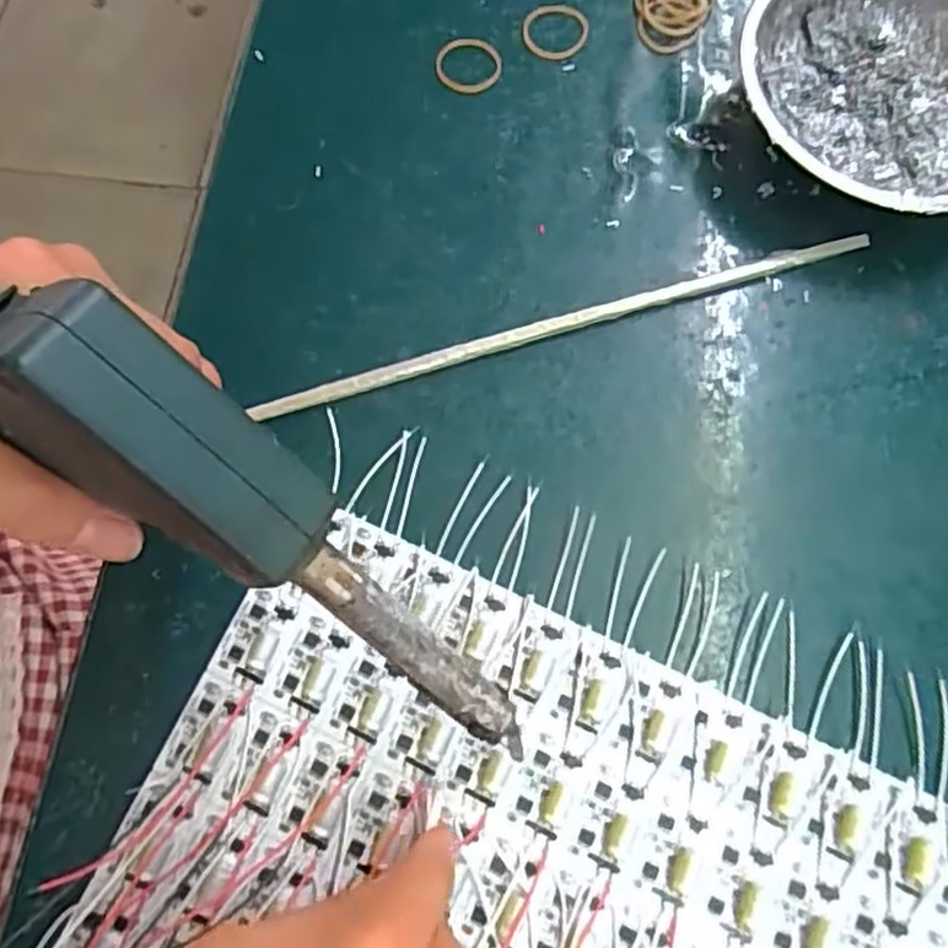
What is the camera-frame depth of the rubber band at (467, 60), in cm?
36.3
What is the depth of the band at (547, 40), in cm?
36.6
